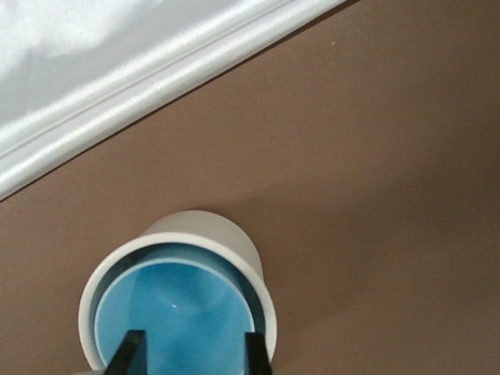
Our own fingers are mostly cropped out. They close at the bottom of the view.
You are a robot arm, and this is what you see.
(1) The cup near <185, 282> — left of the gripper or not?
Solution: yes
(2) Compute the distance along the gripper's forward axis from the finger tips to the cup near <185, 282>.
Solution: For the fingertips to be even with the cup near <185, 282>, the arm must advance 104mm.
